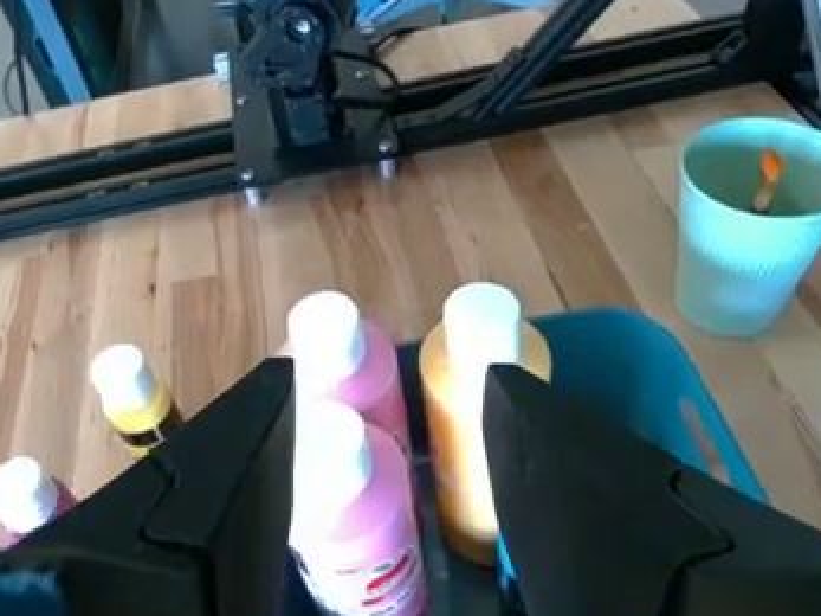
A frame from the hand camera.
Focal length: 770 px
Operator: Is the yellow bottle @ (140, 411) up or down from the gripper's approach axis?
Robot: down
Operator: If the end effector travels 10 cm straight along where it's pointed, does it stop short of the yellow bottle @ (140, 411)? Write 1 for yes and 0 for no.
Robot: 1
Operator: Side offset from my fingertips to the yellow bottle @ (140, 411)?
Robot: 4.1 in left
